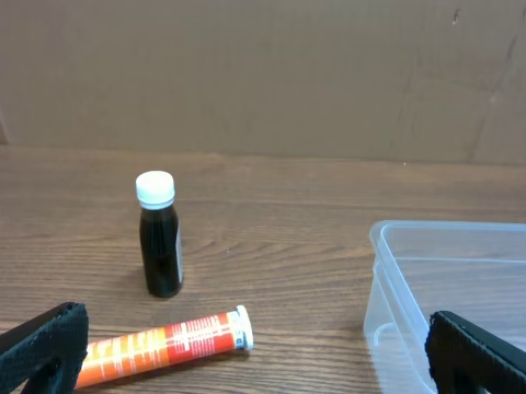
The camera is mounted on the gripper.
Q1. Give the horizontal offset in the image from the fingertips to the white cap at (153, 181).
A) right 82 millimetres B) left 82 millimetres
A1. B

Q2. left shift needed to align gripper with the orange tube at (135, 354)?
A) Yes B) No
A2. A

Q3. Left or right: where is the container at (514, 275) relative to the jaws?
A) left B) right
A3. B

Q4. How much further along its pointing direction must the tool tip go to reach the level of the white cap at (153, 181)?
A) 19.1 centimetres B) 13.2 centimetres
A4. A

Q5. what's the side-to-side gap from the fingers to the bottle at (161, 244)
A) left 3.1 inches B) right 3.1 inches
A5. A

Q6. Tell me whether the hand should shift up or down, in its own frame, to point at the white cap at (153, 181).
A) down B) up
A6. A

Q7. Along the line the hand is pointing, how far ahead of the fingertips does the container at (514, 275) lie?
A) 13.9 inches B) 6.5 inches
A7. B

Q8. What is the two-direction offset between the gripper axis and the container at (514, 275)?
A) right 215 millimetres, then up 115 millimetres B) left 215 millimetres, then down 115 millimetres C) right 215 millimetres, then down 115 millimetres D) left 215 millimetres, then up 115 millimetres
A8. C

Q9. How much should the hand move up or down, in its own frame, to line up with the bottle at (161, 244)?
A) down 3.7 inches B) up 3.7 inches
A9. A

